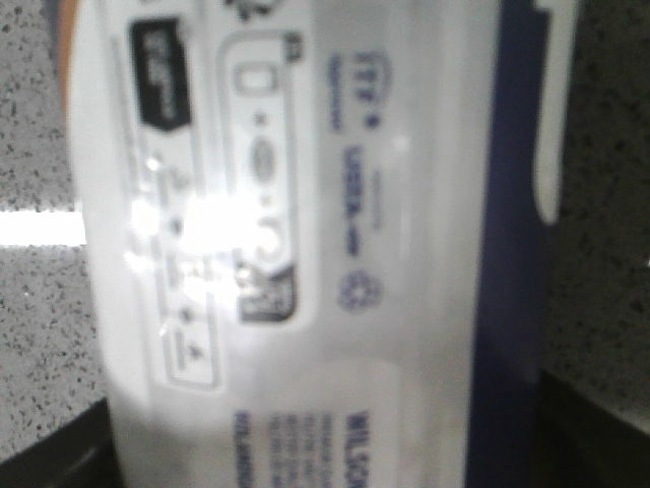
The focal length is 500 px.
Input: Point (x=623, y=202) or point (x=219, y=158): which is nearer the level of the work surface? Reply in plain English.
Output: The one that's lower is point (x=623, y=202).
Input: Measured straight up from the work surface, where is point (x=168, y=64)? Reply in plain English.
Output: Measured up from the work surface, point (x=168, y=64) is at 6.9 centimeters.
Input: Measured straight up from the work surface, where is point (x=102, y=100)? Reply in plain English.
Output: Point (x=102, y=100) is 6.9 centimeters above the work surface.
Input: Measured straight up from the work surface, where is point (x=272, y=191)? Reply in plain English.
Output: Relative to the work surface, the height of point (x=272, y=191) is 6.8 centimeters.
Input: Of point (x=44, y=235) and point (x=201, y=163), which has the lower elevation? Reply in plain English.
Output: Of point (x=44, y=235) and point (x=201, y=163), point (x=44, y=235) is lower.
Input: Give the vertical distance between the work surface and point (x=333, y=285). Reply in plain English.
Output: Point (x=333, y=285) is 6.6 centimeters above the work surface.
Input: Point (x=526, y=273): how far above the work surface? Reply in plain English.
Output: Point (x=526, y=273) is 5.7 centimeters above the work surface.
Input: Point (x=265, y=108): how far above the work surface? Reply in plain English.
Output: Relative to the work surface, the height of point (x=265, y=108) is 6.8 centimeters.
